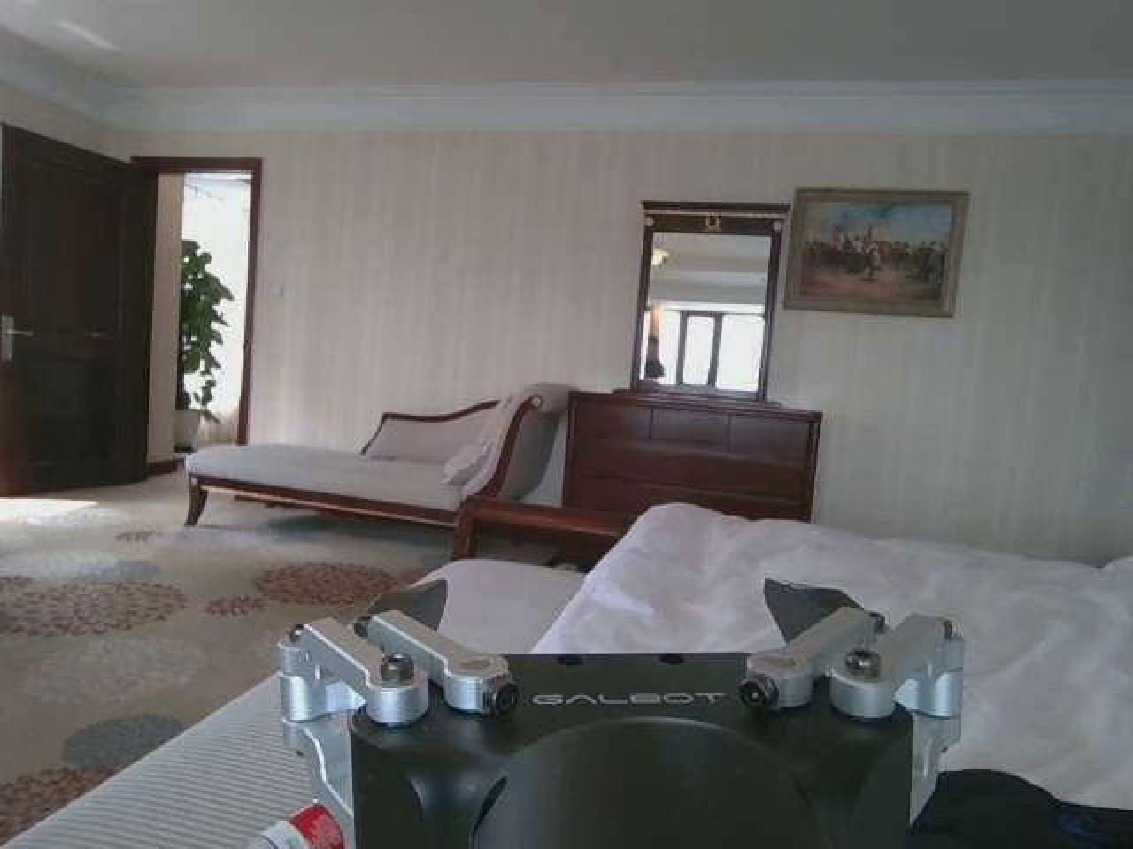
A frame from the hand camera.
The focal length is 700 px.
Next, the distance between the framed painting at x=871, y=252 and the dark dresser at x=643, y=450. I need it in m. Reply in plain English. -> The framed painting at x=871, y=252 and the dark dresser at x=643, y=450 sit about 1.49 m from each other.
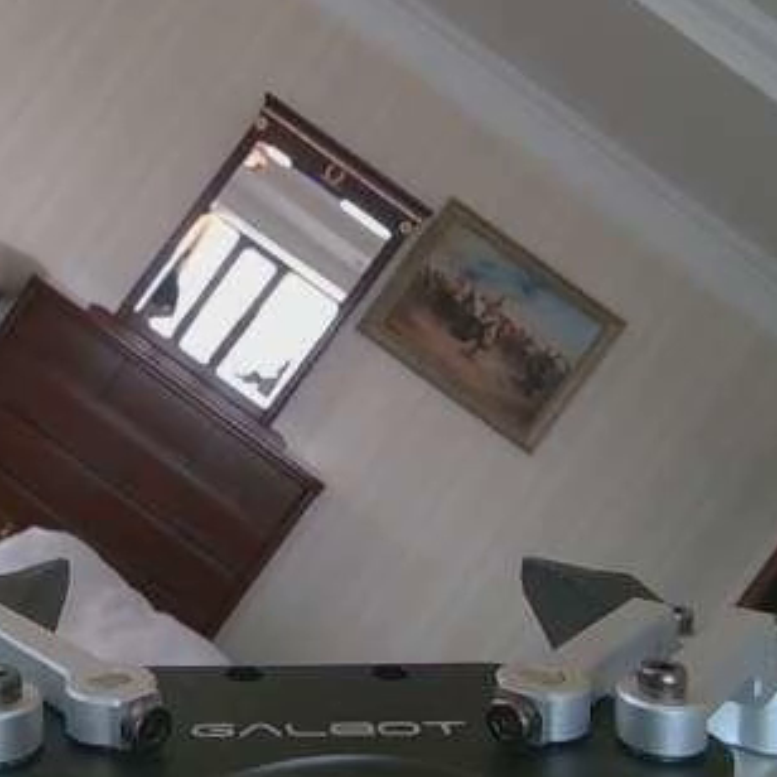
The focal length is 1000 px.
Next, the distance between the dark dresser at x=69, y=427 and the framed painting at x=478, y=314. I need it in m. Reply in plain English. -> The dark dresser at x=69, y=427 and the framed painting at x=478, y=314 sit about 1.52 m from each other.
